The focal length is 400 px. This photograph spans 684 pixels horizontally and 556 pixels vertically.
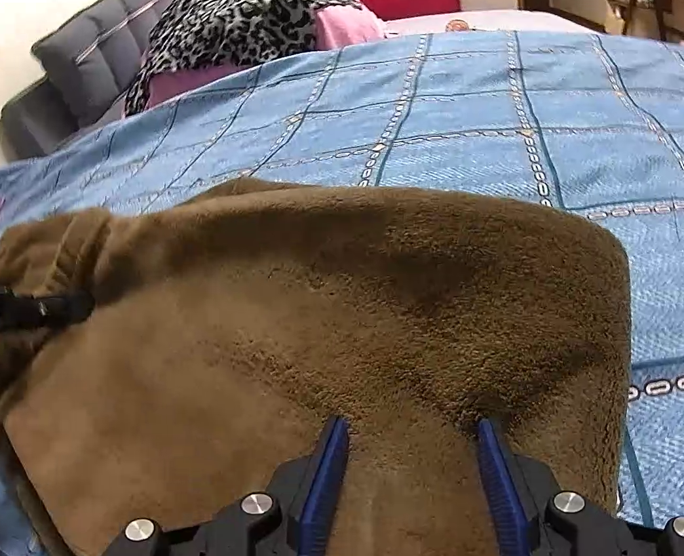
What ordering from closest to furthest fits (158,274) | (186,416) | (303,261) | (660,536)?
(660,536) < (186,416) < (303,261) < (158,274)

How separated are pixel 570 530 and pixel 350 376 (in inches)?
3.35

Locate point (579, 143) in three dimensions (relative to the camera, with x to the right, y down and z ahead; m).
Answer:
(0.187, -0.116, 0.275)

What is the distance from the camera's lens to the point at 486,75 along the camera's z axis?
42.3 centimetres

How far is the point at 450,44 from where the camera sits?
1.639 feet

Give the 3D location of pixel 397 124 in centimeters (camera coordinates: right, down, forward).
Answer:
(5.0, -15.2, 37.4)

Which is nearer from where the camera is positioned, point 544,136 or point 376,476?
point 376,476

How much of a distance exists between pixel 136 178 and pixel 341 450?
518 mm

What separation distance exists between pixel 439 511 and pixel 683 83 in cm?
56.8

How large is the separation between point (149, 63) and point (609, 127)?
1.416 m

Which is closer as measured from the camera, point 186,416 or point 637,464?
point 637,464

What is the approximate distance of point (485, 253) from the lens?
5.02 inches

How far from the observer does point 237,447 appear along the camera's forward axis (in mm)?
126

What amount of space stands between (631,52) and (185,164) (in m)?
0.619

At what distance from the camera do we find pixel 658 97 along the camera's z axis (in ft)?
1.051

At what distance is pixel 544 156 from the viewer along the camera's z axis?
0.891 feet

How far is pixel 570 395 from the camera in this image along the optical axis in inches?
3.90

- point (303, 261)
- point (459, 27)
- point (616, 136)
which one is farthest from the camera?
point (459, 27)

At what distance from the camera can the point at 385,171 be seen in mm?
306

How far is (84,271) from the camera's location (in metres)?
0.213

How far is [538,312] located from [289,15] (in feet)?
3.378

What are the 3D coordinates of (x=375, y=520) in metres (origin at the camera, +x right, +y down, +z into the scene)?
(0.007, 0.064, 0.093)

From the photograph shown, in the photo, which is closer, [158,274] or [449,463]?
[449,463]
